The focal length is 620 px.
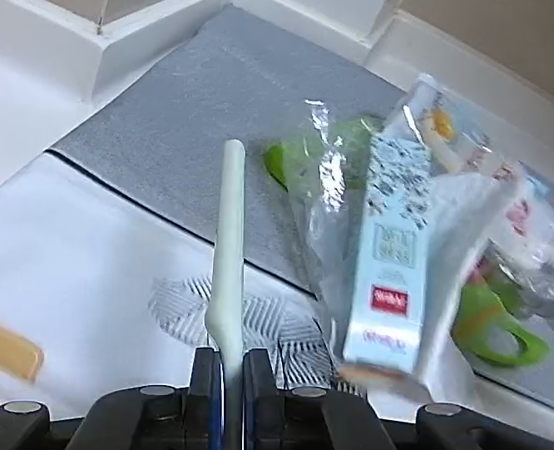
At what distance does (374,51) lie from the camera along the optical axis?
58.8 cm

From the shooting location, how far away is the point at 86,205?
338mm

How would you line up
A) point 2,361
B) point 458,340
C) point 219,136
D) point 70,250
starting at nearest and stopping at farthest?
point 2,361 < point 70,250 < point 458,340 < point 219,136

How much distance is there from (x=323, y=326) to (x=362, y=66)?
1.024 ft

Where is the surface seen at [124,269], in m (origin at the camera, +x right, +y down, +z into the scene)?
(-0.079, 0.024, 0.314)

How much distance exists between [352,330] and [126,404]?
223 millimetres

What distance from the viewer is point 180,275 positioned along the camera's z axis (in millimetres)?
328

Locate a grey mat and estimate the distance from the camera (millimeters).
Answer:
(214, 90), 465 millimeters

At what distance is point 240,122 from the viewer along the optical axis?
450 millimetres

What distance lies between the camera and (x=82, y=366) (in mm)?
258

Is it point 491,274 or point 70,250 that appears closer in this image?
point 70,250

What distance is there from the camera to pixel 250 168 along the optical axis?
42.1cm

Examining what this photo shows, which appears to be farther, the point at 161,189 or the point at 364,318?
the point at 161,189

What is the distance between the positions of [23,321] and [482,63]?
0.57 metres

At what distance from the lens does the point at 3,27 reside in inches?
16.02

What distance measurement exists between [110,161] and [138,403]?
291 millimetres

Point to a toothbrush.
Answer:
(226, 233)

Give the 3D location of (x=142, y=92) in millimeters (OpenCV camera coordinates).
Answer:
(-97, -96, 430)

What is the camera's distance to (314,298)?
0.36 metres
